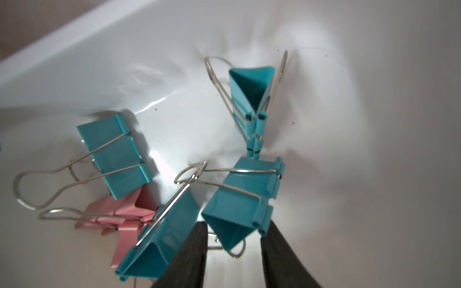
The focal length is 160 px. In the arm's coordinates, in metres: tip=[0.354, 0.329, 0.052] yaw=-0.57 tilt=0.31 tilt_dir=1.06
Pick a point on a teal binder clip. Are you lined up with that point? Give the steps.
Teal binder clip: at (237, 211)
Going straight down, the gripper lands at: (232, 233)
Offset right in the image ≈ 0.003 m
Offset up in the image ≈ 0.022 m
Image right, in the arm's axes = (cos(yaw), sin(yaw)) = (cos(-0.57), sin(-0.57)) = (0.842, -0.540)
Image up, in the arm's axes = (-sin(yaw), cos(yaw)) = (0.540, 0.842)
Move = offset right × image right + offset up × image up = 0.003 × (0.842, -0.540) + 0.022 × (0.540, 0.842) = (0.014, 0.017) m
Target = tip + move = (0.354, 0.329) + (0.014, 0.017) = (0.368, 0.346) m
Distance to move = √(0.014² + 0.017²) = 0.022 m
Lined up (within 0.02 m)? 0.022 ≥ 0.02, so no
